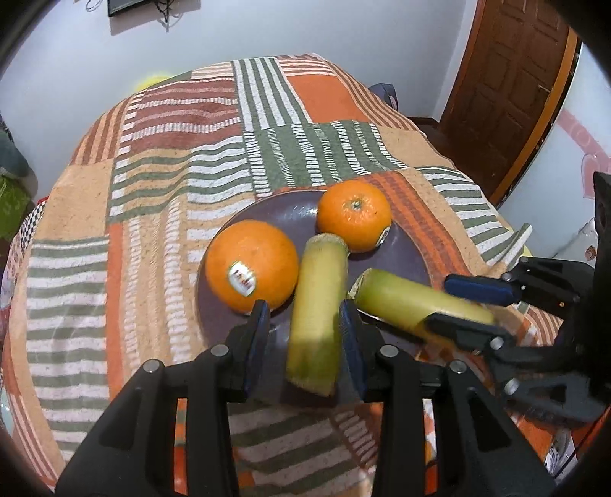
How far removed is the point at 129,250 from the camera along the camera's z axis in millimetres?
206

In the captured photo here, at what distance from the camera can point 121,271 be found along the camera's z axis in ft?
0.631

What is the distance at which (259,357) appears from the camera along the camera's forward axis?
3.42 inches

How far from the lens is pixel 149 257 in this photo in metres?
0.206

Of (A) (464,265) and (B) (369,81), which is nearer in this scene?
(A) (464,265)

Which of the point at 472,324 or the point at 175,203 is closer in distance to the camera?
the point at 472,324

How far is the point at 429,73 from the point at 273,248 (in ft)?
6.716

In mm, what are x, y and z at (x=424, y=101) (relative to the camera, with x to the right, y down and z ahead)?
(1007, -1243, 1549)

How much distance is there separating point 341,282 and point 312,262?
2.5cm

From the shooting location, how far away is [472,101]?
1273 mm

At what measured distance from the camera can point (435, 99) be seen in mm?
1564

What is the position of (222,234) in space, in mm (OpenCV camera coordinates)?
(-57, -8, 153)

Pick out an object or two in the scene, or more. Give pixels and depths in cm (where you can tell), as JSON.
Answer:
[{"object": "dark purple plate", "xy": [290, 214], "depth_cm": 21.9}, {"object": "wooden door", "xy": [508, 88]}, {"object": "striped patchwork cloth", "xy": [172, 172], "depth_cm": 26.1}]

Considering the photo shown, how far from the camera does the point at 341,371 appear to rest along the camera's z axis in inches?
5.92

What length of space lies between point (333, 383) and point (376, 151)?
1.083 ft

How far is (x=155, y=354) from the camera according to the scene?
15.1cm

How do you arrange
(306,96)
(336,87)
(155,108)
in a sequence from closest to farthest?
(155,108) → (306,96) → (336,87)

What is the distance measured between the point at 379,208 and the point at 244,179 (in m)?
0.157
